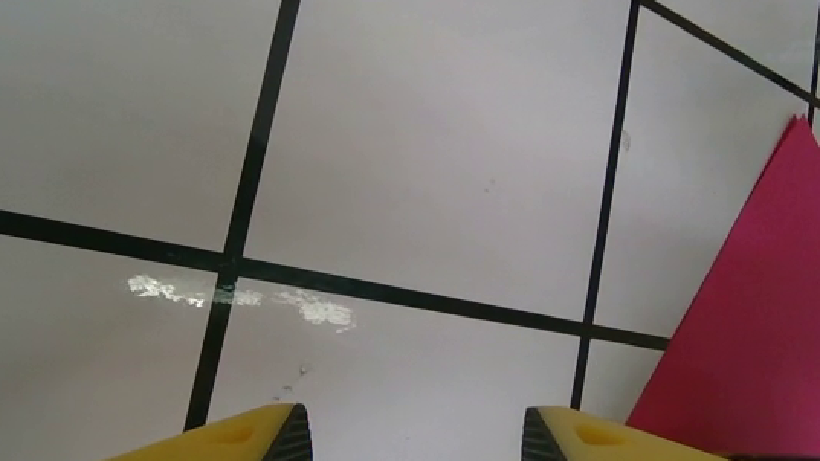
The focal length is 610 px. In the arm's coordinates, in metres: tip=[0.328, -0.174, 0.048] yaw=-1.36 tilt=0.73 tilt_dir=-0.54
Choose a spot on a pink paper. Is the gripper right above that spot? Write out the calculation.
Pink paper: at (758, 368)
Where the gripper would land: (317, 381)
Gap right in the picture ≈ 0.161 m
Gap up in the picture ≈ -0.014 m (measured parallel to the ground, though from here the point appears above the landing spot)
Picture right, in the arm's axes = (cos(yaw), sin(yaw)) = (cos(-1.36), sin(-1.36)) = (0.209, -0.978)
Picture up, in the arm's axes = (-sin(yaw), cos(yaw)) = (0.978, 0.209)
Move = gap right × picture right + gap up × picture up = 0.161 × (0.209, -0.978) + (-0.014) × (0.978, 0.209) = (0.020, -0.160) m
Goal = tip + move = (0.328, -0.174) + (0.020, -0.160) = (0.348, -0.334) m
Length of the move = √(0.020² + (-0.160)²) = 0.161 m
Lined up (within 0.02 m)? 0.161 ≥ 0.02, so no
